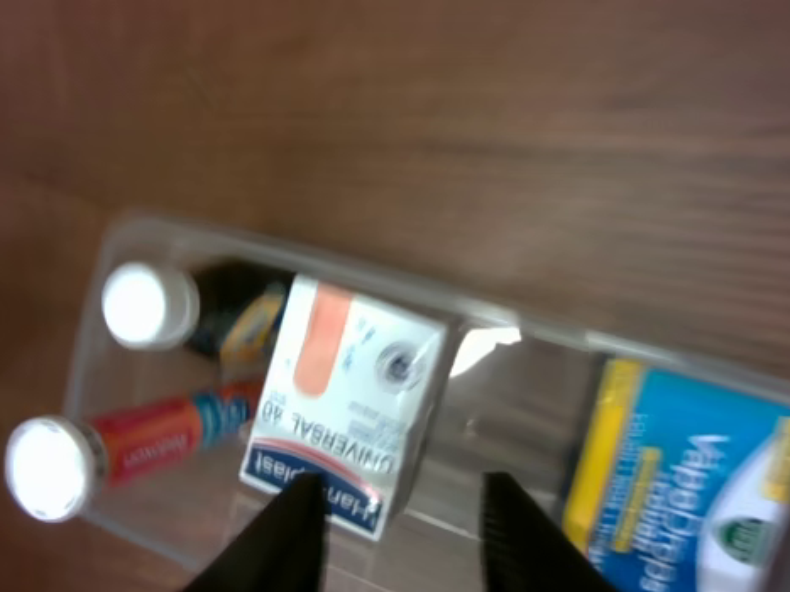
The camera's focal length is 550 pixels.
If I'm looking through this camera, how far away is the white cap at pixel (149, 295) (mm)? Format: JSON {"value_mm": 202}
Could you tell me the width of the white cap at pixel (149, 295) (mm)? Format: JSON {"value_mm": 35}
